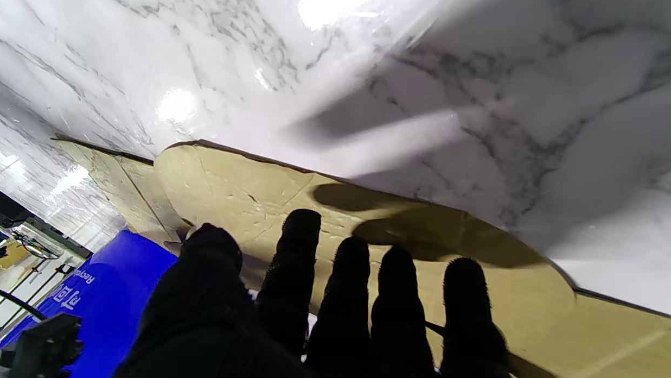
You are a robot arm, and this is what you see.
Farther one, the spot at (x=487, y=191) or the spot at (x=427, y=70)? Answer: Farther: the spot at (x=487, y=191)
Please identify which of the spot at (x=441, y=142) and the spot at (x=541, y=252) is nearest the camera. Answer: The spot at (x=441, y=142) is nearer the lens.
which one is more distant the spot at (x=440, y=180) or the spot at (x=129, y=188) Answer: The spot at (x=129, y=188) is farther.
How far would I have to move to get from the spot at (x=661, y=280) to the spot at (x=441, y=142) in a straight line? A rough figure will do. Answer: They're about 106 millimetres apart.
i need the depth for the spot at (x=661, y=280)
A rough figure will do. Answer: Its depth is about 118 millimetres.
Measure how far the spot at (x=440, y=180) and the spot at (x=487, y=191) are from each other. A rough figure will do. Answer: About 19 millimetres, straight-line.
